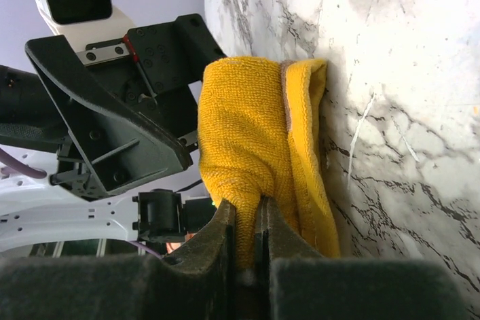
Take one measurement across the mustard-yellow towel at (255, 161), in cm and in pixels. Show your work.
Physical size ≈ 5.9 cm
Endpoints: (199, 165), (318, 157)
Size in the image = √((318 - 199)² + (165 - 157)²) = 119 px
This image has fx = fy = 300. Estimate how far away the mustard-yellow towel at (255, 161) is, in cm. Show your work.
Distance from the camera = focal length · physical size / size in the image = 300 · 5.9 / 119 = 14.9 cm
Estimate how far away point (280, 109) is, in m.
0.142
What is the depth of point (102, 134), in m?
0.186
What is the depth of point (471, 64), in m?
0.071
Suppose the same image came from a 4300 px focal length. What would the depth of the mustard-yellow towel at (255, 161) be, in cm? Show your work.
Distance from the camera = focal length · physical size / size in the image = 4300 · 5.9 / 119 = 213.2 cm
